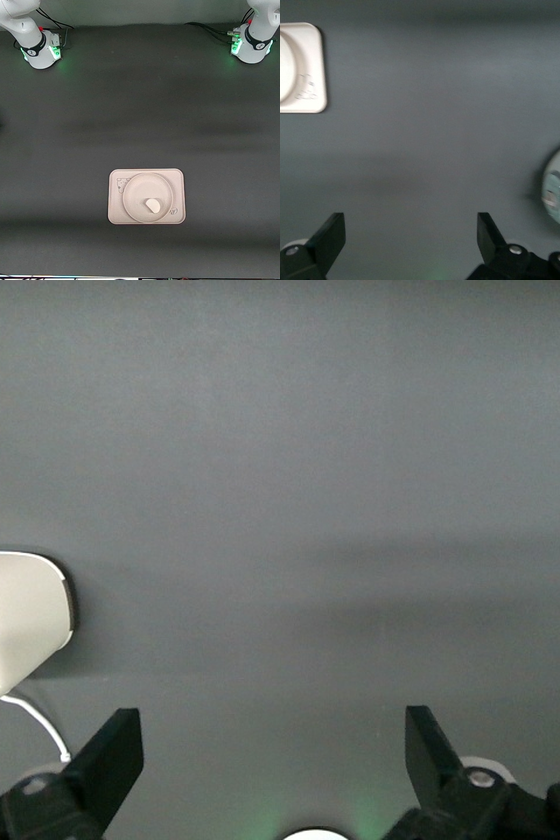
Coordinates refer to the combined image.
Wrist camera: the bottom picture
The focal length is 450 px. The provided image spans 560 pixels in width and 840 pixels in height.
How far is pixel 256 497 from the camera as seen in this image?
554 mm

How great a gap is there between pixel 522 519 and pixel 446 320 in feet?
0.822

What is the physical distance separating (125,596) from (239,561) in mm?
158

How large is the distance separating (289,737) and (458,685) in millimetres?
249

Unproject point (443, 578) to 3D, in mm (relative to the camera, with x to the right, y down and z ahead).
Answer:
(210, 23, 569)

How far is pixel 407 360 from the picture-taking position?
1.650 feet

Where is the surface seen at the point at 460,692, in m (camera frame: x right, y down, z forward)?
(0.250, 0.184, 0.611)

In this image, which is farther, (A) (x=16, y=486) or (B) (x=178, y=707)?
(B) (x=178, y=707)

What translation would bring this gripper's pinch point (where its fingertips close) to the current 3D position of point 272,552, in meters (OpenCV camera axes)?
(-0.007, -0.073, 0.407)

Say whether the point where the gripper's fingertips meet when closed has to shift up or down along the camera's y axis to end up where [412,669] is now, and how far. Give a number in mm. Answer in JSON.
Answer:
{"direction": "down", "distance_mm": 86}

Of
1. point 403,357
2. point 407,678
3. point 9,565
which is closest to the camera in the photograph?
point 403,357

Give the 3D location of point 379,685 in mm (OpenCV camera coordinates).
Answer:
(138, 173, 614)

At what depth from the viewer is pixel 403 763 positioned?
2.118 feet

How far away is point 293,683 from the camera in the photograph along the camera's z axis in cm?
61.9

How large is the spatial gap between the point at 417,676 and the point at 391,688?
39 mm

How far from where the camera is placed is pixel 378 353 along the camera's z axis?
503 mm

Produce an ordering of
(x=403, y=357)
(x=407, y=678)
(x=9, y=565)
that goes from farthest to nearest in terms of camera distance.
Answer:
1. (x=407, y=678)
2. (x=9, y=565)
3. (x=403, y=357)

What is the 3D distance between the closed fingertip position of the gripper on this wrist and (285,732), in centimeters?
51.0

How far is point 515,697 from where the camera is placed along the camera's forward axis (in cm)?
60.9

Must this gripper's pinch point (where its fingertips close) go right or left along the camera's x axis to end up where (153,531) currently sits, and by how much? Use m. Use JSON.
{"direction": "left", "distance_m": 0.155}

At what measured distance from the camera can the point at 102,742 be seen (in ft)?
0.421

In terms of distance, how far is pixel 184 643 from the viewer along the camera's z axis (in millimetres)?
611

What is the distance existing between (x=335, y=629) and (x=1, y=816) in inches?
20.14

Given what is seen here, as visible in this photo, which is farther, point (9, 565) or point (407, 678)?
point (407, 678)

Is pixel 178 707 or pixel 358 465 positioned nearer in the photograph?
pixel 358 465

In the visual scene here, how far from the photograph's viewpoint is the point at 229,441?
537 mm

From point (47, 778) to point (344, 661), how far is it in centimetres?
52.2
